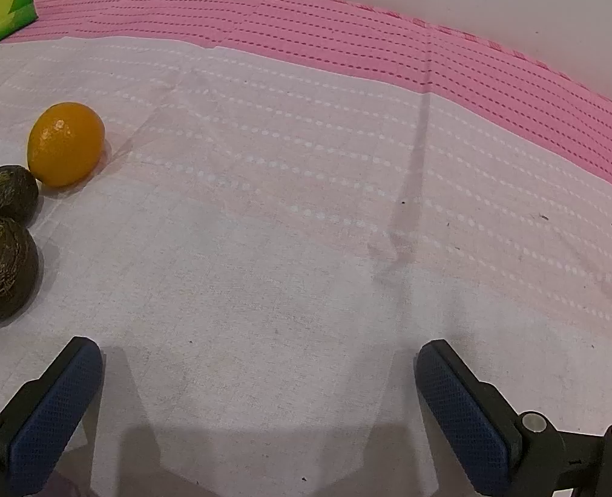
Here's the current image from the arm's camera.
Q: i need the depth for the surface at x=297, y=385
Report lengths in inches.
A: Around 4.3 in.
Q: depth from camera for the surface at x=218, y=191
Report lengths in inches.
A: Around 6.0 in.
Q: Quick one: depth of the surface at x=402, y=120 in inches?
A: Around 7.6 in.
